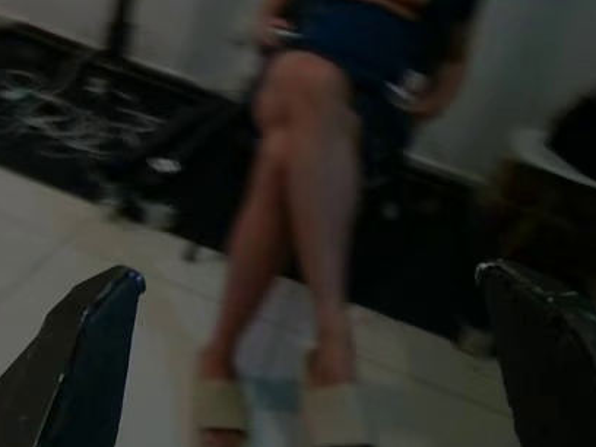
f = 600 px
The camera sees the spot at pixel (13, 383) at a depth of 7.4 cm.
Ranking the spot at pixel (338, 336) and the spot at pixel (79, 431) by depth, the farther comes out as the spot at pixel (338, 336).
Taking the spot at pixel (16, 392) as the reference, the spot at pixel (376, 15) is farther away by 116.9 cm.
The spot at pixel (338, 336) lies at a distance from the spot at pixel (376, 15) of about 69.6 cm.
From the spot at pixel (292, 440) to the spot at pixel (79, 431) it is 106.0 cm.
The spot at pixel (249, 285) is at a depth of 102.2 cm.
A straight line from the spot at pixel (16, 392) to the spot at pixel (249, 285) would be 95.5 cm long.
